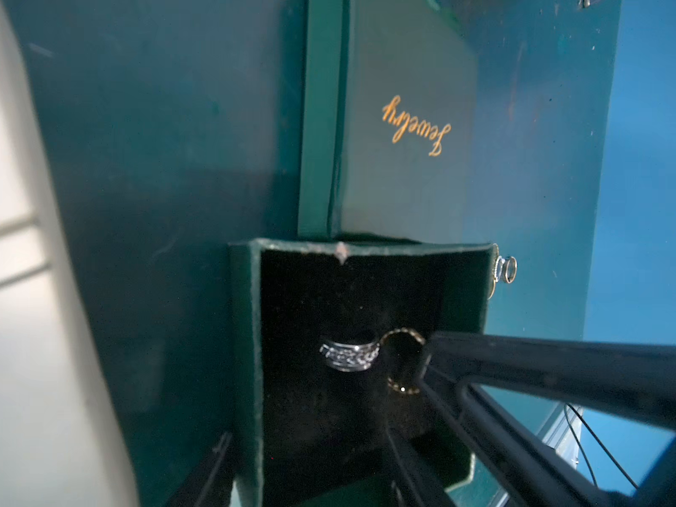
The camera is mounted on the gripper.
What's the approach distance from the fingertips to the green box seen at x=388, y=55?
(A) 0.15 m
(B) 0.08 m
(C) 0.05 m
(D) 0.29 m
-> C
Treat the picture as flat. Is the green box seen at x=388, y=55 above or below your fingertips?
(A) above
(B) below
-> A
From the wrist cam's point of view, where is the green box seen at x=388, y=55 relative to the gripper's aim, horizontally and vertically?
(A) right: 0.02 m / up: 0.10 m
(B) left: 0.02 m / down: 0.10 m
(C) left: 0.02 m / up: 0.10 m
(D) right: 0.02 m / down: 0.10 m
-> A
